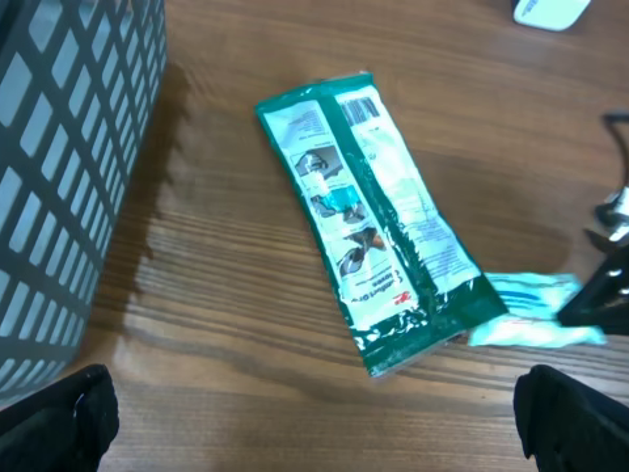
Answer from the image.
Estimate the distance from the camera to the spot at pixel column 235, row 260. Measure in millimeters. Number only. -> 388
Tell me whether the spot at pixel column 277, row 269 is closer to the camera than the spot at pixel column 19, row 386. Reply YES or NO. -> NO
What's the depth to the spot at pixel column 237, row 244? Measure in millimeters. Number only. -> 394
